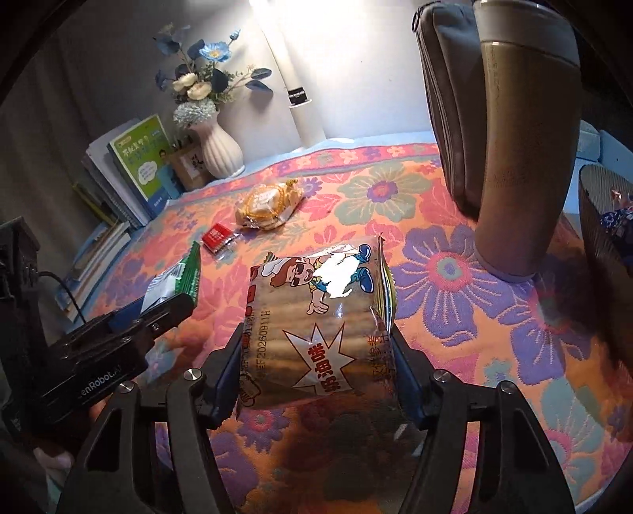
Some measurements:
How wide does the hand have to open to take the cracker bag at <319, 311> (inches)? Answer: 2.4 inches
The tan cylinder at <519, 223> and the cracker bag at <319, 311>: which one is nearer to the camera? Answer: the cracker bag
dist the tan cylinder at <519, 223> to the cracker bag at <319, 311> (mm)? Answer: 143 millimetres
